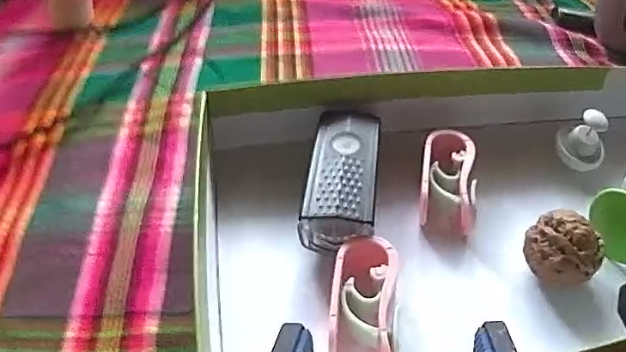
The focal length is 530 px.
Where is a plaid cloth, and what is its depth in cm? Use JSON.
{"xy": [8, 322], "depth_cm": 16.3}
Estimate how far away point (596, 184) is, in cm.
24.1
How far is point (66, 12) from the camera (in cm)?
30.5
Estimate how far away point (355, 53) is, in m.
0.31
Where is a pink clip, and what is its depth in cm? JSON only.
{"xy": [446, 163], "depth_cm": 22.5}
